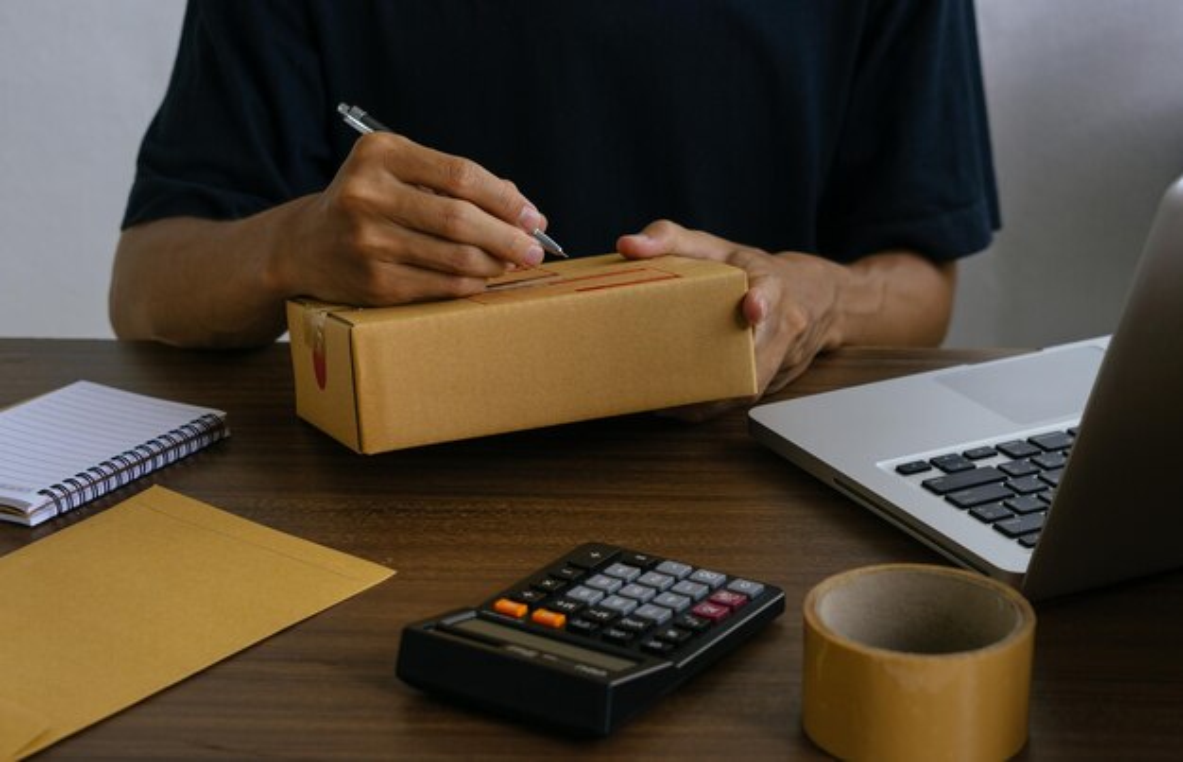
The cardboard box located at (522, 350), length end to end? about 198 mm
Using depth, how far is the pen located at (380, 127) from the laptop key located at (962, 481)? about 387 mm
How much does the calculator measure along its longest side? about 139 mm
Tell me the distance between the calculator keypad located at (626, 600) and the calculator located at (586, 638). about 32 mm
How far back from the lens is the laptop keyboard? about 1018 mm
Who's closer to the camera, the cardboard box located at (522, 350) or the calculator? the calculator
